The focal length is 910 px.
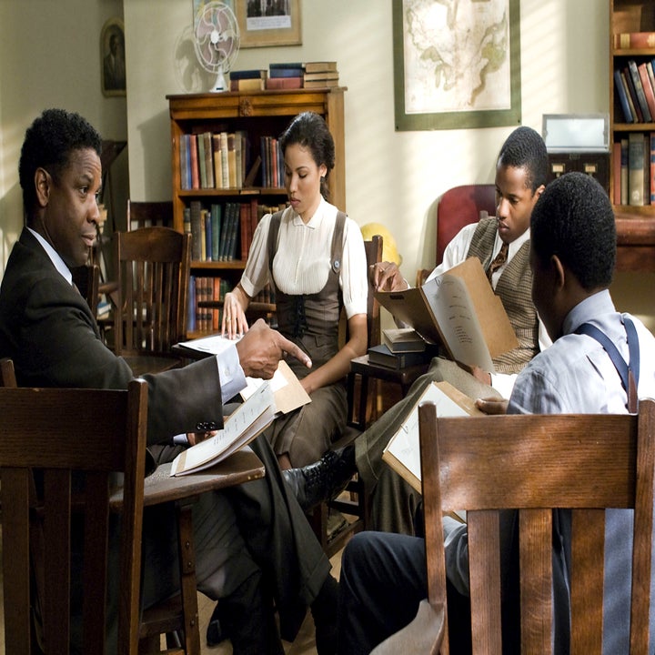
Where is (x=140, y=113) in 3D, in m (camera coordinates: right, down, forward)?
(-1.07, -1.22, 5.19)

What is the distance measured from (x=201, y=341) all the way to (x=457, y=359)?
76 cm

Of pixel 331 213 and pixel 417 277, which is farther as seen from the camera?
pixel 417 277

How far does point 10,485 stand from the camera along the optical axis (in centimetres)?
128

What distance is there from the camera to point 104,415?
48.4 inches

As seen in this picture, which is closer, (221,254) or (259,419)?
(259,419)

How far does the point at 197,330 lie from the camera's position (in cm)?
491

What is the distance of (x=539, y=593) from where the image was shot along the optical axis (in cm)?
115

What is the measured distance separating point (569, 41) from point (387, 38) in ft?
3.00

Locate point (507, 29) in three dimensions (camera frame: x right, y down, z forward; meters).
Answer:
(0.89, -1.47, 4.50)

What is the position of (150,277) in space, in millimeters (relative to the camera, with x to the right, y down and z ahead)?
(-709, -199, 3646)

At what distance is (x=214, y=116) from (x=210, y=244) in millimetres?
670

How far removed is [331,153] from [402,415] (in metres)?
1.12

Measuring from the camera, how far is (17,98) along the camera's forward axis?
18.8 ft

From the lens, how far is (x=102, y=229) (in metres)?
5.92

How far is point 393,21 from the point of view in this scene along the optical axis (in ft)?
15.3

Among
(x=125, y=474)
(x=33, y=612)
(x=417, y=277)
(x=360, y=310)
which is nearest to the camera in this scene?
(x=125, y=474)

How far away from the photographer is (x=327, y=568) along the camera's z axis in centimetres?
209

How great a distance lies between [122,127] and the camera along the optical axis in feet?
19.4

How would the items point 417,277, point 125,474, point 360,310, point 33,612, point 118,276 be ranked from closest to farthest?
point 125,474, point 33,612, point 360,310, point 118,276, point 417,277

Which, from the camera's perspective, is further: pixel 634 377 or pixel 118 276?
pixel 118 276

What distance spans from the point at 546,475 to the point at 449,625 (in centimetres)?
47

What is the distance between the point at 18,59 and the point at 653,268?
13.4 ft
